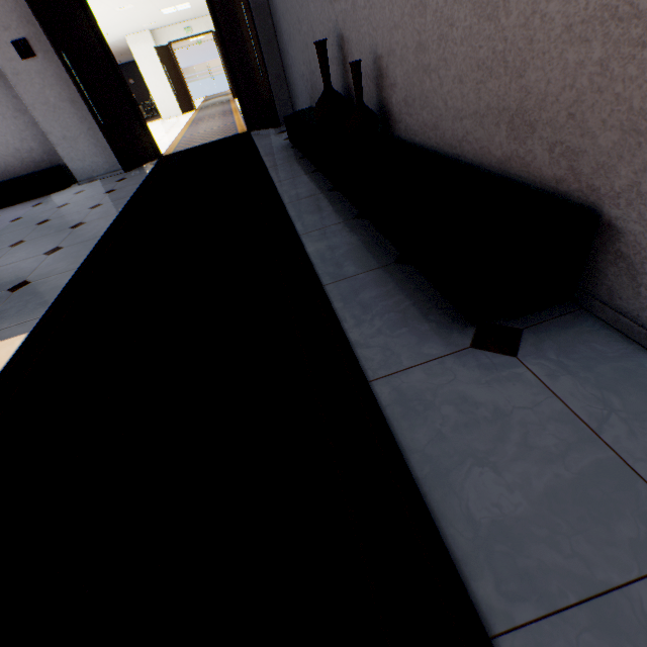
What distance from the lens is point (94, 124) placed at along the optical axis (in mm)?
5797

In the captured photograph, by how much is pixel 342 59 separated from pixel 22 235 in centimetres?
450

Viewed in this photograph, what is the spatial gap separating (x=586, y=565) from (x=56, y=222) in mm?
5879

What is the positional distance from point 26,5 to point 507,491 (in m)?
8.15

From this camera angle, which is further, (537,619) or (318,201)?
(318,201)

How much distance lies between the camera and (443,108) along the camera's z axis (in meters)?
1.81

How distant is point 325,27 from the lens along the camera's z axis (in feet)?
10.5

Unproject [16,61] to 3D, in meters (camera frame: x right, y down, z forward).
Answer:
(-4.85, -4.15, 5.11)

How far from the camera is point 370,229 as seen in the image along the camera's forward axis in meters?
2.24

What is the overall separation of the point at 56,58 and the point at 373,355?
737cm

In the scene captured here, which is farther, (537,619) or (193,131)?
(193,131)

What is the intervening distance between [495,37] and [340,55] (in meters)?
2.27

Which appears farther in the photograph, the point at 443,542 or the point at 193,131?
the point at 193,131

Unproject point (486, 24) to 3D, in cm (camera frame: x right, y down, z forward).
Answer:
(68, -125, 135)

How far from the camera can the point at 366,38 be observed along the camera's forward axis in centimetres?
244

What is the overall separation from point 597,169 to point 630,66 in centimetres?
28

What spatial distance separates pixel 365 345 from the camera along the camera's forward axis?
4.67 feet

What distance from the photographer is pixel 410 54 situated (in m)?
1.94

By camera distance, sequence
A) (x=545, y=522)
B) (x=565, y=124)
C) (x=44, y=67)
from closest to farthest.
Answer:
1. (x=545, y=522)
2. (x=565, y=124)
3. (x=44, y=67)

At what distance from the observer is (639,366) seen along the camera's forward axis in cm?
108

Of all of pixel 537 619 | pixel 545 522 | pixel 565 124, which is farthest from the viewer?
pixel 565 124

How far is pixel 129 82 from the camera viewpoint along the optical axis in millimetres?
23062

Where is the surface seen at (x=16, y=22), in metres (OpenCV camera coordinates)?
(-4.63, -4.54, 4.88)
